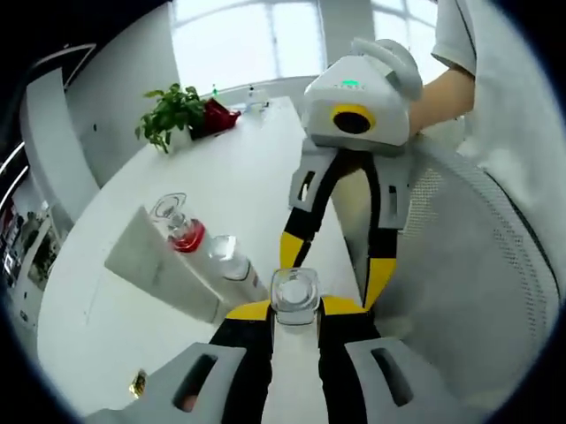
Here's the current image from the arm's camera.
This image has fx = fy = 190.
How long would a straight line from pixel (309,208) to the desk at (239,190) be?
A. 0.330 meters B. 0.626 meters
A. 0.330 meters
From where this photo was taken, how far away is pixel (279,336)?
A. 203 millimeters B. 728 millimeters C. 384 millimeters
A. 203 millimeters
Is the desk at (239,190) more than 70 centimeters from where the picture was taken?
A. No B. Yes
A. No
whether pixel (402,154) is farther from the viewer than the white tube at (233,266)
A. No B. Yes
A. No
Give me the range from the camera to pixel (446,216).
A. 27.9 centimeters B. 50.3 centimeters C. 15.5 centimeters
C. 15.5 centimeters
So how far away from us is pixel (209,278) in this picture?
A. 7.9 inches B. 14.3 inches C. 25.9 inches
A. 7.9 inches
